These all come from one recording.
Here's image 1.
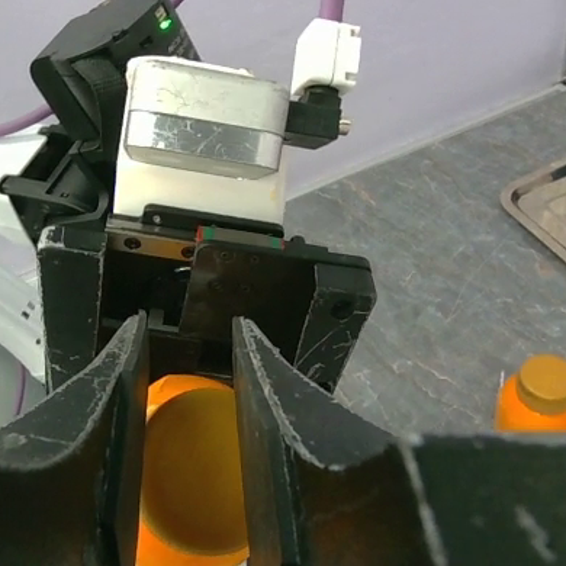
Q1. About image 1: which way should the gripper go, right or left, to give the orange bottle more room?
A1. left

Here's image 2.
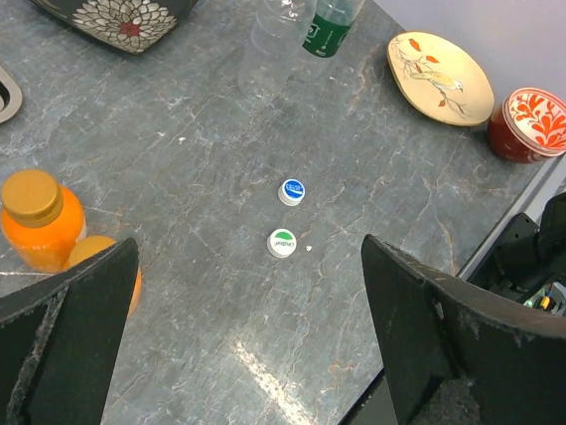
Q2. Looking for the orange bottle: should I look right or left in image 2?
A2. left

